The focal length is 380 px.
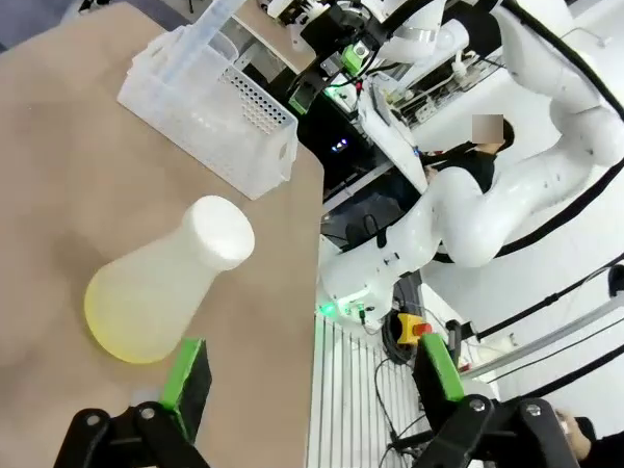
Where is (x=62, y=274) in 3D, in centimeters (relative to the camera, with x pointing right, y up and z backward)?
(-23.2, -3.6, -29.7)

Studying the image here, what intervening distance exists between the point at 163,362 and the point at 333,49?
401 millimetres

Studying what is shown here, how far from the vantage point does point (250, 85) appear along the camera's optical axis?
0.649m

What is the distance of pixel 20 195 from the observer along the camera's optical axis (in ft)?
0.960

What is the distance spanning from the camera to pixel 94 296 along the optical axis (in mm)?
293

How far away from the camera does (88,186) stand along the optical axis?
0.366 metres

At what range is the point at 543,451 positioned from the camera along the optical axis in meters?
0.070

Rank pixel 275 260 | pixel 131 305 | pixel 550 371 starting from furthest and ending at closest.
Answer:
pixel 550 371 → pixel 275 260 → pixel 131 305

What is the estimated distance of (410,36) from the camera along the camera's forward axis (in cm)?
52.1

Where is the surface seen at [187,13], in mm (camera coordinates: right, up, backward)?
(-1084, 1936, -2784)

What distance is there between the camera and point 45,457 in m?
0.199

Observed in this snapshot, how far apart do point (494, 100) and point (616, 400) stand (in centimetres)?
346.5

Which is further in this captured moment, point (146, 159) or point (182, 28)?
point (182, 28)

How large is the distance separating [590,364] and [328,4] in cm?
67.0

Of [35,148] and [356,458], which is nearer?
[35,148]

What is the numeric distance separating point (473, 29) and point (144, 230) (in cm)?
474.8

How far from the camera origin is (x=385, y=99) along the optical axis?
2657 millimetres

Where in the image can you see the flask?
(170,286)
